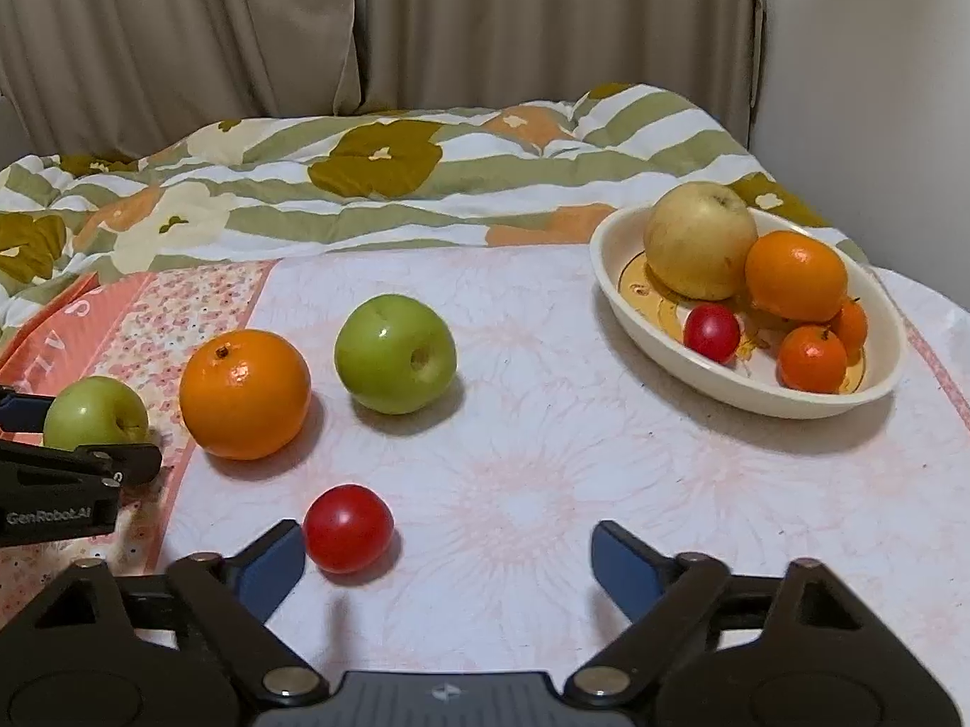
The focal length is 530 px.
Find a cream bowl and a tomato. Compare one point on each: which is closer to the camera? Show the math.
Cream bowl: at (749, 403), depth ≈ 20.8 cm
Tomato: at (348, 529), depth ≈ 17.8 cm
Compare the depths: 17.8 < 20.8
Answer: tomato
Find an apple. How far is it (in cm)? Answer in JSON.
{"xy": [97, 414], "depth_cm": 19.9}
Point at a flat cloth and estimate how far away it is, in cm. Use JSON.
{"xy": [543, 506], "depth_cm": 20.5}
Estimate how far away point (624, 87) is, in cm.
97.0
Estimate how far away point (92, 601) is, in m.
0.070
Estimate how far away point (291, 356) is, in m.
0.222
